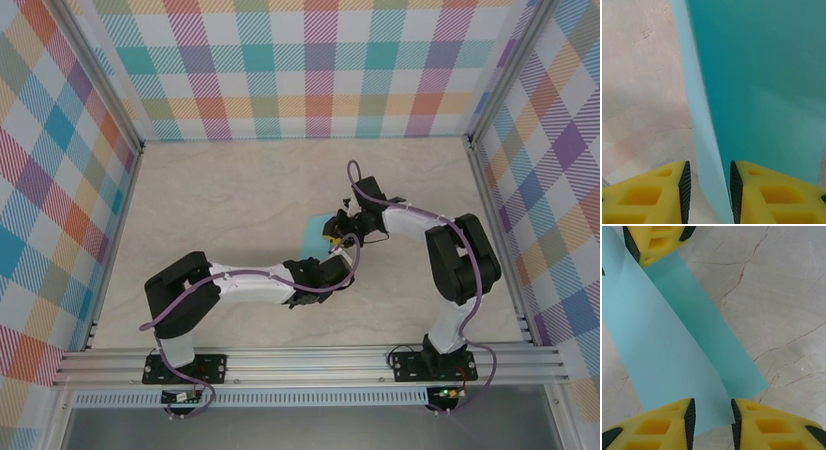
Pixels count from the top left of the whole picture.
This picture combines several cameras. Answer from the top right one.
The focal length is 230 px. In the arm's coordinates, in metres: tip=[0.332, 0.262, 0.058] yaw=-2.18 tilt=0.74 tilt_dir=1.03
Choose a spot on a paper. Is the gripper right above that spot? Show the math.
Paper: pixel (772, 63)
Spot straight below the gripper: (766, 120)
Gap right in the image ≈ 0.000 m
Gap up in the image ≈ 0.034 m
Image right, in the arm's axes = (cos(yaw), sin(yaw)) = (cos(-2.18), sin(-2.18)) = (-0.572, -0.820)
Image up, in the arm's axes = (-sin(yaw), cos(yaw)) = (0.820, -0.572)
Move = gap right × image right + gap up × image up = 0.000 × (-0.572, -0.820) + 0.034 × (0.820, -0.572) = (0.028, -0.019) m
Goal = tip + move = (0.332, 0.262) + (0.028, -0.019) = (0.360, 0.243) m
Length of the move = √(0.028² + (-0.019)²) = 0.034 m
Lined up (within 0.02 m)? 0.034 ≥ 0.02, so no
